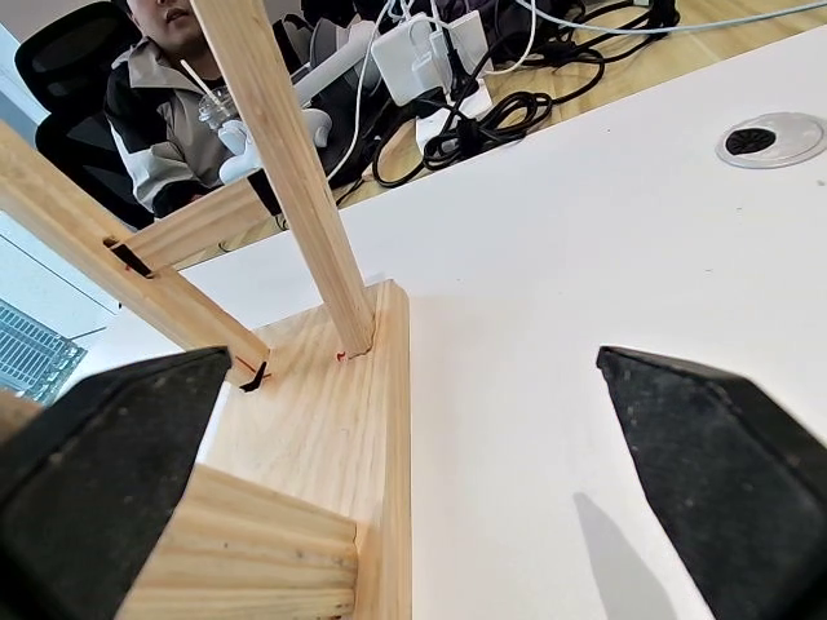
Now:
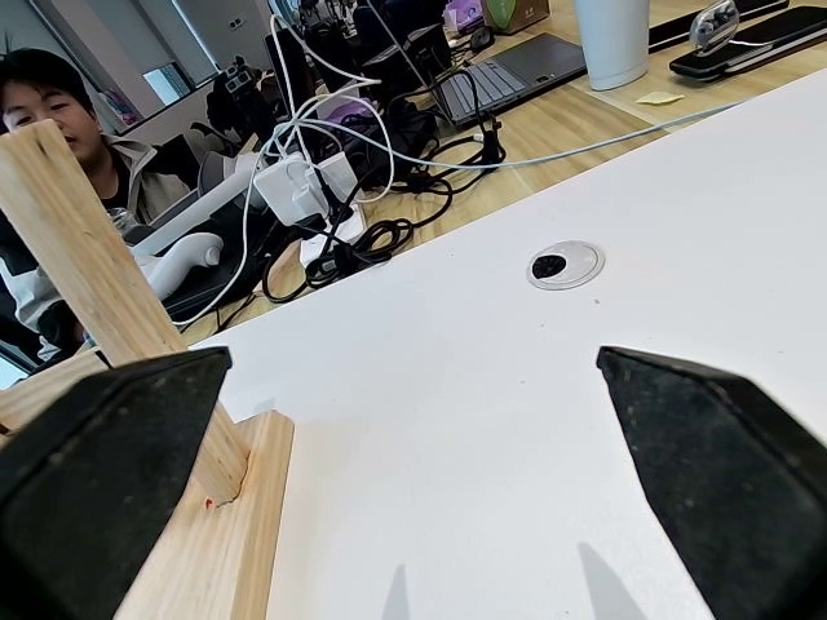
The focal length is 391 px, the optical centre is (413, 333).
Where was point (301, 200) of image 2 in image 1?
[421, 71]
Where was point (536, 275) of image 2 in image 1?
[732, 151]
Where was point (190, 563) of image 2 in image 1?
[326, 405]
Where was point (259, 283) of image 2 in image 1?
[368, 166]
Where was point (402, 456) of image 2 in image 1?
[545, 336]
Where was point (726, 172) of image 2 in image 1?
out of view
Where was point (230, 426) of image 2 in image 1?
[361, 286]
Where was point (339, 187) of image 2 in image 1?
[467, 54]
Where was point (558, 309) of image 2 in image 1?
[764, 189]
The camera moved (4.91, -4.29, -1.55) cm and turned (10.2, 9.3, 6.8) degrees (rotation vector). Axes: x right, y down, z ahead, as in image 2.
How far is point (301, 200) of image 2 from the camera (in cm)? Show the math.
Same point in image 1: (421, 71)
Lens distortion: small
With the camera's turn undone = (421, 71) rotated by (-10.2, -9.3, -6.8) degrees = (335, 163)
Disparity in y = 163 - 200 = -37 px
Pixels from centre = 163 - 333 = -170 px
Depth = (focal length * move down - pixels from centre * move ahead) / disparity = (391 * (-4.29) - (-170) * (-1.55)) / (-37) = (-1677.39 - 263.5) / (-37) = -1940.89 / (-37) = 52.5 cm
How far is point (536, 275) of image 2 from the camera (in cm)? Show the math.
Same point in image 1: (732, 151)
Lens distortion: small
With the camera's turn undone = (732, 151) rotated by (-10.2, -9.3, -6.8) degrees = (607, 217)
Disparity in x = 607 - 536 = 71 px
Pixels from centre = 607 - 413 = 194 px
Depth = (focal length * move right - pixels from centre * move ahead) / disparity = (391 * 4.91 - 194 * (-1.55)) / 71 = (1919.81 - (-300.7)) / 71 = 2220.51 / 71 = 31.3 cm
